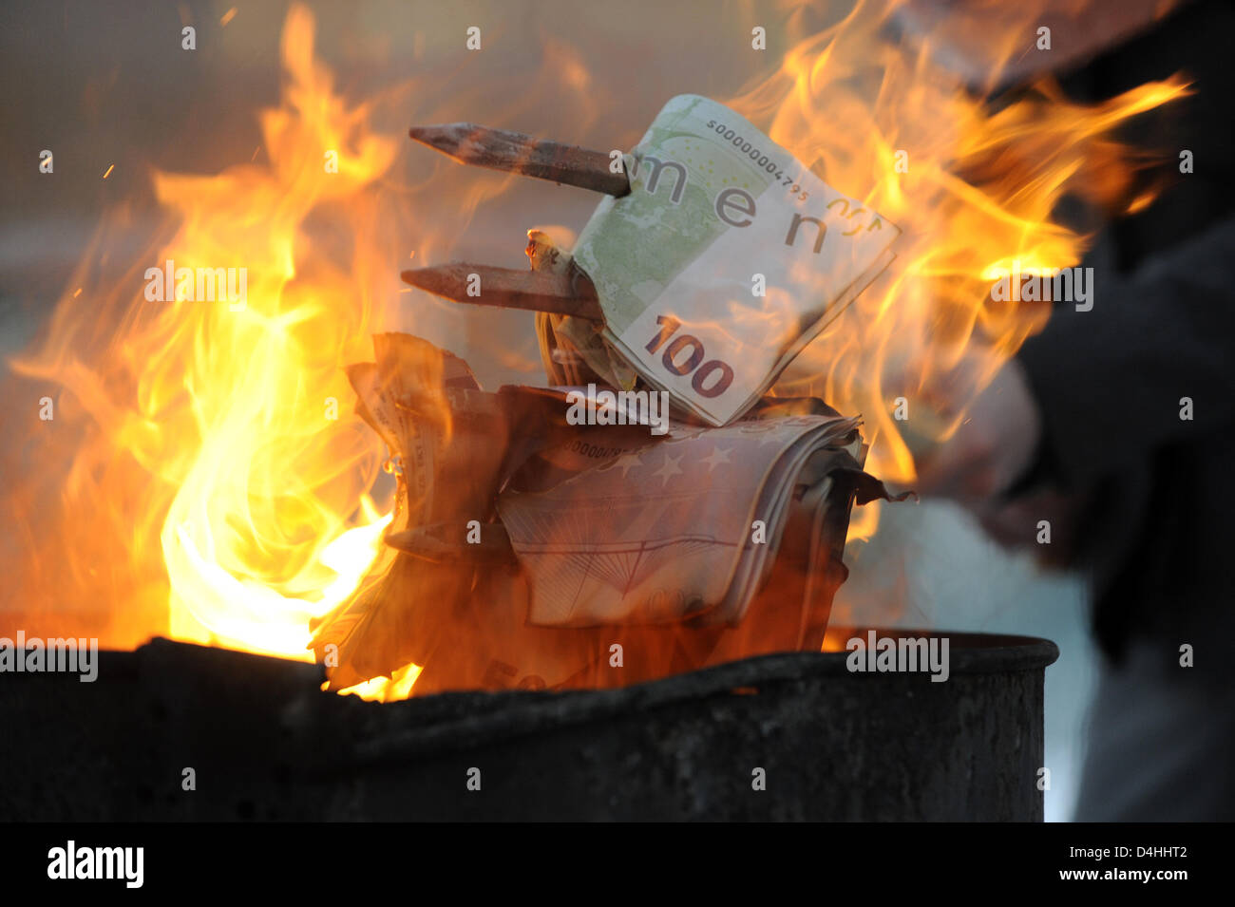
| Euclidean the 100 euro banknote at (720, 258)–the stack of banknotes at (634, 470) | 0.080 metres. |
| 3D distance between the metal prong at (522, 156) and the point at (436, 370) | 0.071 metres. |
| distance between the point at (1116, 705) and the point at (320, 138) | 0.377 metres. |
| distance from camera to the 100 euro banknote at (720, 258) | 0.469 metres. |
| the stack of banknotes at (634, 470) camera depth | 0.440 metres. |
